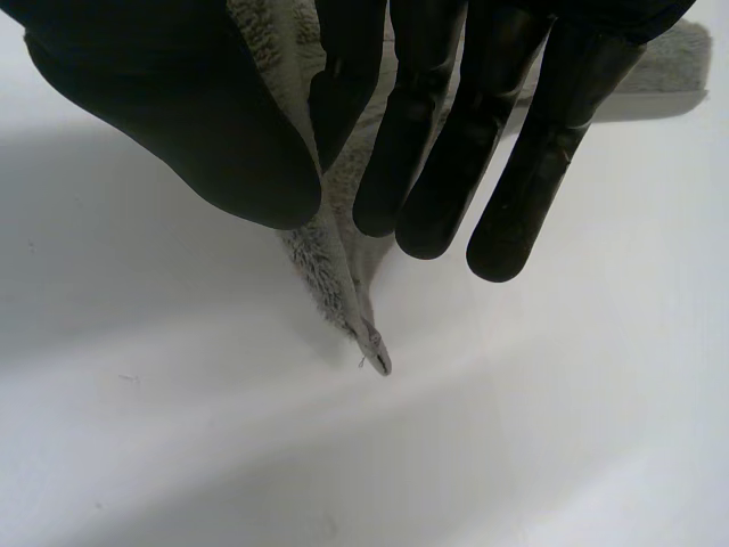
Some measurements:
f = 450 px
- more remote of the spot at pixel (x=362, y=409) and the spot at pixel (x=656, y=374): spot at pixel (x=656, y=374)
- distance the spot at pixel (x=362, y=409) to the spot at pixel (x=707, y=429) (cm): 29.7
- the spot at pixel (x=326, y=445) depth (cm): 24.2
- nearer of the spot at pixel (x=223, y=364) and the spot at pixel (x=707, y=429): spot at pixel (x=223, y=364)
